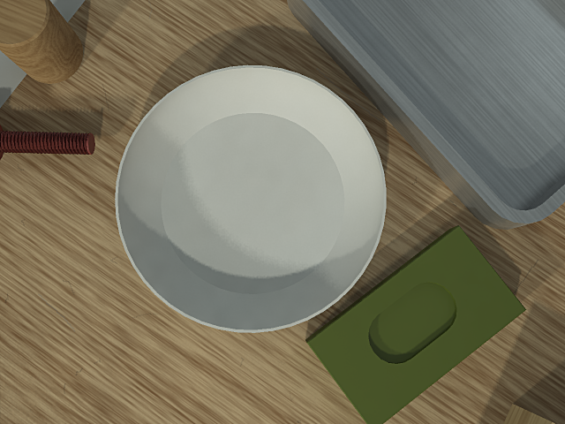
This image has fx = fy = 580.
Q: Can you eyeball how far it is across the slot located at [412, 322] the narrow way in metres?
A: 0.027 metres
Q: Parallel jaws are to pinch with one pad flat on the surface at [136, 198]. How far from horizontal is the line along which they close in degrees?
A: 44°
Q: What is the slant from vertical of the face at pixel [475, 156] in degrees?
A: 90°
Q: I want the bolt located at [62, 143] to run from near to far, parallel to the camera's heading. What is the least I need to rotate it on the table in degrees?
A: 89°
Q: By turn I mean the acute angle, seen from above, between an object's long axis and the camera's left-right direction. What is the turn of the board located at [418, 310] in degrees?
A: 37°
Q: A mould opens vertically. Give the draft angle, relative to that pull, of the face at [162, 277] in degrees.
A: 42°
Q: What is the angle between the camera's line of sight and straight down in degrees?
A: 8°
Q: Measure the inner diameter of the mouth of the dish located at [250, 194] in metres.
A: 0.134 metres
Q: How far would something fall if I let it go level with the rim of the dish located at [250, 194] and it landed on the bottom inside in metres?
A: 0.022 metres
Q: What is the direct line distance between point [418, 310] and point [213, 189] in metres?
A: 0.125 metres
